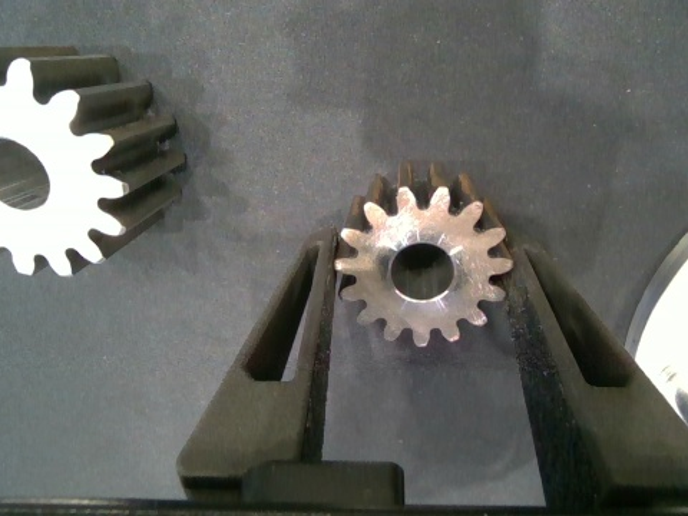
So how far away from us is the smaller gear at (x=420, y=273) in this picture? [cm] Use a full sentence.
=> The depth of the smaller gear at (x=420, y=273) is 12.5 cm.
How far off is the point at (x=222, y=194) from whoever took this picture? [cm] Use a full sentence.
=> The distance between the lens and the point at (x=222, y=194) is 13.6 cm.
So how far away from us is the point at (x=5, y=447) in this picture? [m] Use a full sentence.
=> From the lens, the point at (x=5, y=447) is about 0.193 m away.
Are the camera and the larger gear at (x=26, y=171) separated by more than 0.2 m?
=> No
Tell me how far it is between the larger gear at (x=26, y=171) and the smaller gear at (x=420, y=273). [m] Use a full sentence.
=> The larger gear at (x=26, y=171) and the smaller gear at (x=420, y=273) sit about 0.100 m from each other.
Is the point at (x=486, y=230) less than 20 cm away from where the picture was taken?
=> Yes
